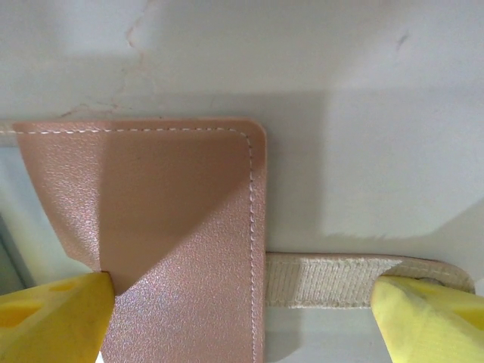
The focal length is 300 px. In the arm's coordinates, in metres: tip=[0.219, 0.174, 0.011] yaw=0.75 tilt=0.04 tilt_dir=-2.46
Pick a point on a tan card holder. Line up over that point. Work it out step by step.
Tan card holder: at (155, 202)
Going straight down, the gripper lands at: (244, 287)
Offset right in the image ≈ -0.024 m
Offset up in the image ≈ 0.033 m
Image right, in the arm's axes = (cos(yaw), sin(yaw)) = (cos(0.75), sin(0.75)) = (0.732, 0.682)
Image up, in the arm's axes = (-sin(yaw), cos(yaw)) = (-0.682, 0.732)
Move = offset right × image right + offset up × image up = -0.024 × (0.732, 0.682) + 0.033 × (-0.682, 0.732) = (-0.040, 0.008) m
Goal = tip + move = (0.219, 0.174) + (-0.040, 0.008) = (0.179, 0.182) m
Length of the move = √((-0.040)² + 0.008²) = 0.041 m
Already lined up (within 0.02 m)? 0.041 ≥ 0.02, so no
